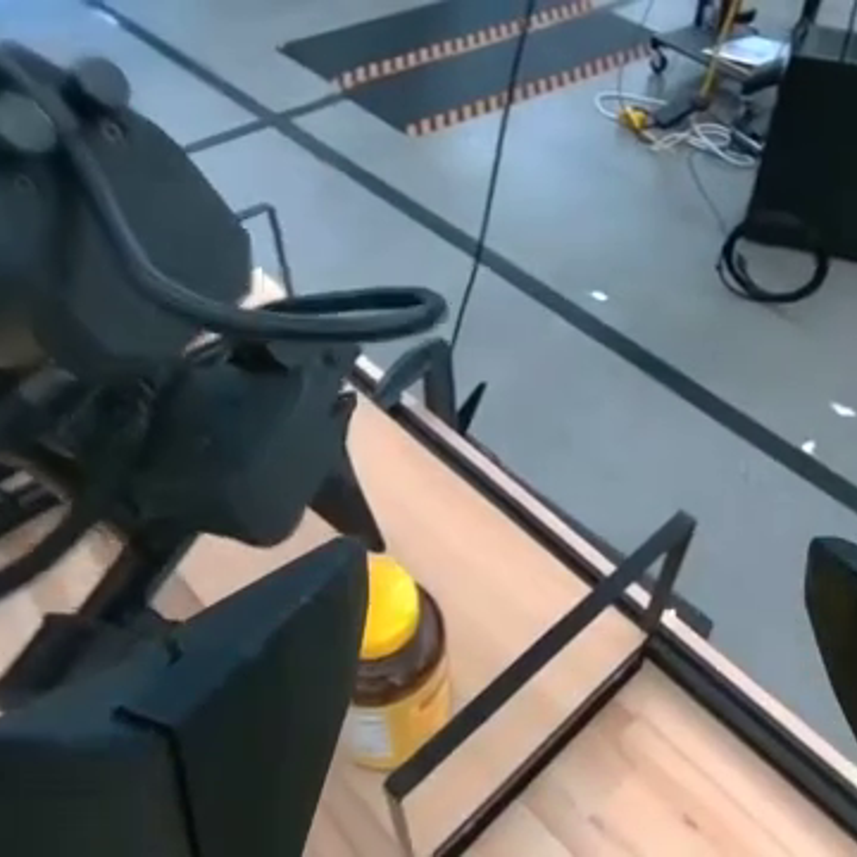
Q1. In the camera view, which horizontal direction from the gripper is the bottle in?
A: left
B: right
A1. A

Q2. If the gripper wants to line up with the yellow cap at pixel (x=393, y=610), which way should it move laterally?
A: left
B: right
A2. A

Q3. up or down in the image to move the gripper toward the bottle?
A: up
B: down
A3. B

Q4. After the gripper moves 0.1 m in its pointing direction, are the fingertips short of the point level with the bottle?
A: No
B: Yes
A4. B

